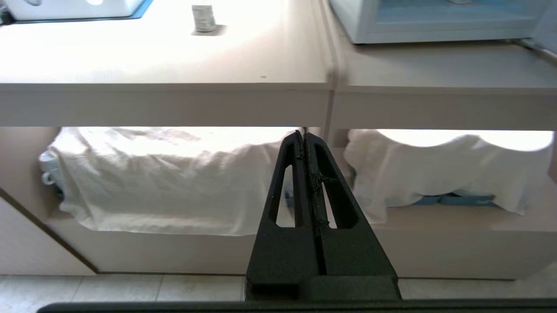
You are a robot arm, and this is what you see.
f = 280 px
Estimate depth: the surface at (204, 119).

539 millimeters

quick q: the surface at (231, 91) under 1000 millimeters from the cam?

yep

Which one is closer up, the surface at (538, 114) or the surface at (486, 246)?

the surface at (538, 114)

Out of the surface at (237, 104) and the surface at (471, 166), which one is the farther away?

the surface at (471, 166)

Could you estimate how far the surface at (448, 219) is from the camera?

865 millimeters

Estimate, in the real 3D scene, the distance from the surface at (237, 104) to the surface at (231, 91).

31 millimeters

